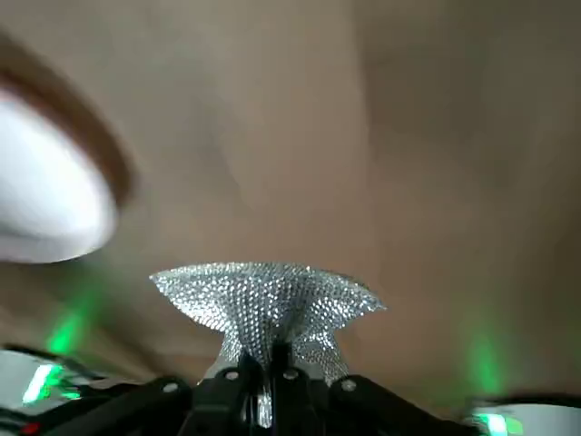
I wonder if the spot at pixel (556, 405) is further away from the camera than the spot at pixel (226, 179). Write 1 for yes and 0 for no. 1
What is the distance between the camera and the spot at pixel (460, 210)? Looks like 23.8 cm.
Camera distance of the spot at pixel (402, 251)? 28.3 cm or so.
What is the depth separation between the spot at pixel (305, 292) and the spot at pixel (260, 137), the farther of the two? by 9.2 cm
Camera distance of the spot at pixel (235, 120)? 20.9 cm, roughly.
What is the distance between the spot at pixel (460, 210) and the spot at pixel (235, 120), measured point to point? Best guess: 16.0 cm.
